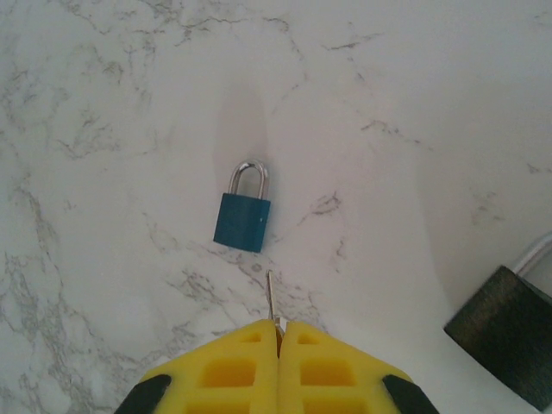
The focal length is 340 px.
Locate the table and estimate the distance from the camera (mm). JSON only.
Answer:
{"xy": [414, 103], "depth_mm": 132}

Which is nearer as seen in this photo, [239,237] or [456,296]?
[456,296]

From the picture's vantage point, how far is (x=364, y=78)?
143 mm

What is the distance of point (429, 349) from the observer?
119 mm

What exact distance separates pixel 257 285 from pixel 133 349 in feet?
0.308

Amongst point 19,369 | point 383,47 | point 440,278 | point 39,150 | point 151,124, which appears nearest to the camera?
point 440,278

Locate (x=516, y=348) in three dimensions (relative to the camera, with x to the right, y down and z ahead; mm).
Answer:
(70, 40, 97)

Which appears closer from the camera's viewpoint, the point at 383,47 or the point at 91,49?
the point at 383,47

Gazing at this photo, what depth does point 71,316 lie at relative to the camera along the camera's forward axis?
8.98 inches

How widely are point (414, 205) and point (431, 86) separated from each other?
0.046 meters

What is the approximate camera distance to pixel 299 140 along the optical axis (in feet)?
0.510

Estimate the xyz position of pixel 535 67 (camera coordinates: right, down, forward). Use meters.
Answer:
(0.087, -0.048, 0.113)

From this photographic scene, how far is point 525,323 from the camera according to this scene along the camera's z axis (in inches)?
3.82

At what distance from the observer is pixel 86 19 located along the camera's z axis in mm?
263

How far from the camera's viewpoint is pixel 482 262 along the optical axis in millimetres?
114

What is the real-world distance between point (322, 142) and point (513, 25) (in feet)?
0.258

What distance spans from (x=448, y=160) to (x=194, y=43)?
0.512ft

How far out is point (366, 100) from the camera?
0.464ft

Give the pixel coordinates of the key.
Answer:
(270, 299)

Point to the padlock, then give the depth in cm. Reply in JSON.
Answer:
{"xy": [242, 221], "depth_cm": 15.3}
